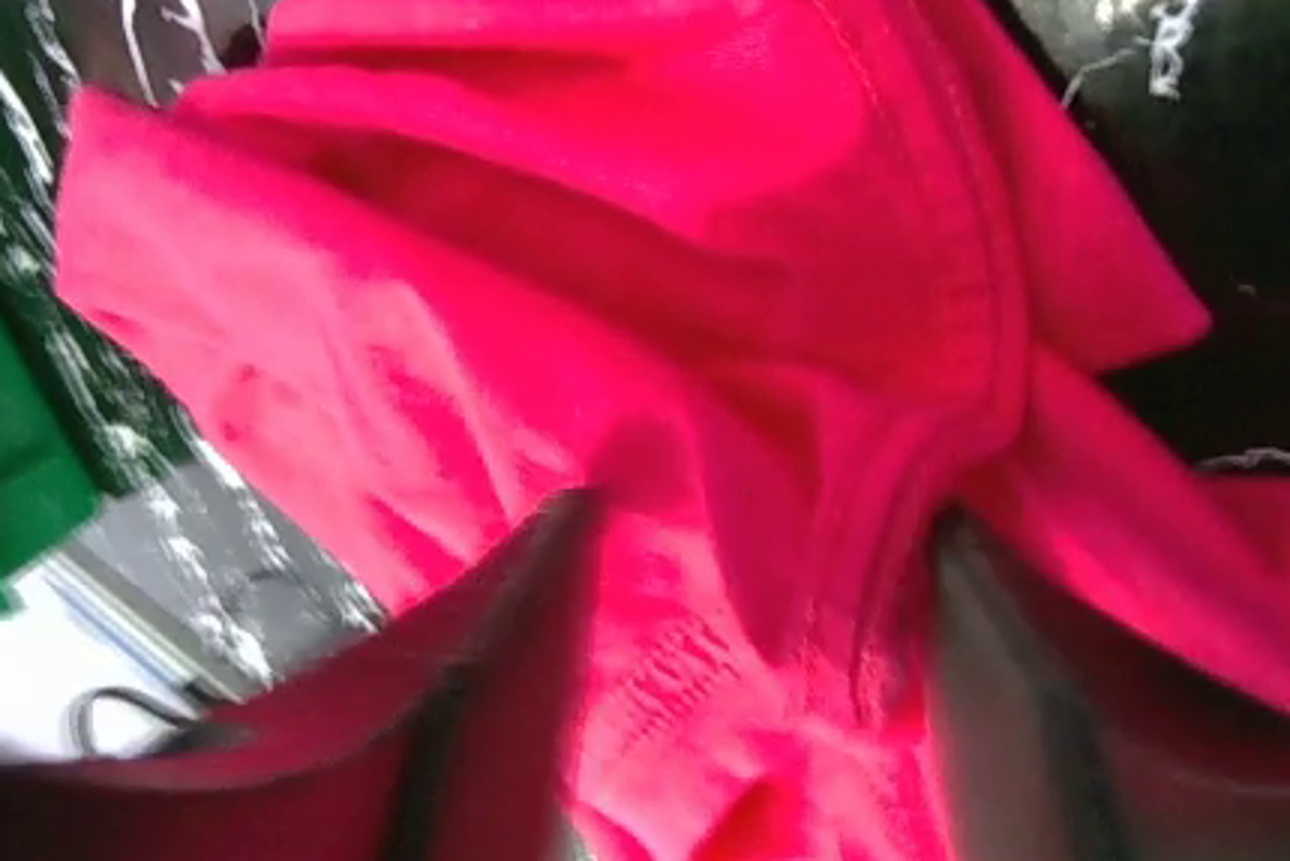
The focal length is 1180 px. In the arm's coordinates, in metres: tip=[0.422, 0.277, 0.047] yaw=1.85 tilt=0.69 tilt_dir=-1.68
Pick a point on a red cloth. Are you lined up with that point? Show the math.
Red cloth: pixel (643, 172)
Going straight down, the gripper lands at: (751, 511)
Offset right in the picture ≈ -0.024 m
Offset up in the picture ≈ 0.036 m
Picture right, in the arm's axes = (cos(yaw), sin(yaw)) = (cos(1.85), sin(1.85)) = (-0.276, 0.961)
Picture up, in the arm's axes = (-sin(yaw), cos(yaw)) = (-0.961, -0.276)
Move = offset right * picture right + offset up * picture up = -0.024 * (-0.276, 0.961) + 0.036 * (-0.961, -0.276) = (-0.028, -0.033) m
New position = tip + move = (0.422, 0.277) + (-0.028, -0.033) = (0.394, 0.244) m
Length of the move = sqrt((-0.028)^2 + (-0.033)^2) = 0.043 m
Lined up (within 0.02 m)? 0.043 >= 0.02, so no
